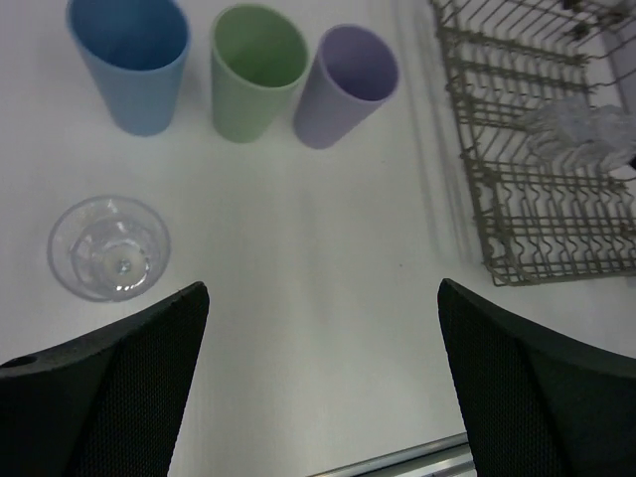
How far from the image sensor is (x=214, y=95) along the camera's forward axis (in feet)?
1.244

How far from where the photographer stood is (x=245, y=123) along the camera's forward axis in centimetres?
39.6

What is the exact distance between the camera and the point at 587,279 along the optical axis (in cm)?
59.3

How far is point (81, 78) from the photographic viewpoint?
1.309 feet

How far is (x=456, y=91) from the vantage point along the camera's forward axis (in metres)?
0.586

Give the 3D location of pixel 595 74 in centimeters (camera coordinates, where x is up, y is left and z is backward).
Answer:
(31.6, -51.9, -73.4)

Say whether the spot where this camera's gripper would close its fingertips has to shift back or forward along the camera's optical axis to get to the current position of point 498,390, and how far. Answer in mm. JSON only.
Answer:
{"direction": "back", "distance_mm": 53}

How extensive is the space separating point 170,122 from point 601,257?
661mm

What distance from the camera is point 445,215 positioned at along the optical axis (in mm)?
527

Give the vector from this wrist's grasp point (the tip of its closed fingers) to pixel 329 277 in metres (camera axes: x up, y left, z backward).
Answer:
(-0.025, -0.008, -0.296)

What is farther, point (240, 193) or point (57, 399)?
point (240, 193)

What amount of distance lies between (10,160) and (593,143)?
72.4 cm

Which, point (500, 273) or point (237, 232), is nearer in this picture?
point (237, 232)

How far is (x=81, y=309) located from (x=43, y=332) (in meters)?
0.034

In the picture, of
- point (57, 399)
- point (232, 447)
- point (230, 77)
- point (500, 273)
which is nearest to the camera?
point (57, 399)

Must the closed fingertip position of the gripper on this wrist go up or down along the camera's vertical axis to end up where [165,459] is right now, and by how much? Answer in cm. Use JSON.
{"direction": "down", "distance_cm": 4.4}

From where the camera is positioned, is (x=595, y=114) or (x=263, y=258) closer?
(x=263, y=258)

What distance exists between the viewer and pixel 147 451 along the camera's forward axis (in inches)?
3.91

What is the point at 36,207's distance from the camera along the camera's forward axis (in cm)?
35.7

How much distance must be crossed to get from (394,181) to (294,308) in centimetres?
21.4

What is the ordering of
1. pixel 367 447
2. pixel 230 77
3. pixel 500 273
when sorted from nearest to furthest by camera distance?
pixel 230 77
pixel 367 447
pixel 500 273

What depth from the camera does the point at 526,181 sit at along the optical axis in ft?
1.945

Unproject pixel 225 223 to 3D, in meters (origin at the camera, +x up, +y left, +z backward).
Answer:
(0.018, 0.106, -0.417)

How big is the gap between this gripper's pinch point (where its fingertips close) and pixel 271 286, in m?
0.277

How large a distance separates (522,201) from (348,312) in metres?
0.334

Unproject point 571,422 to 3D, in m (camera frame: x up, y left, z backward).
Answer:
(-0.032, -0.043, -0.067)

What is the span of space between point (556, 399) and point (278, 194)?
396mm
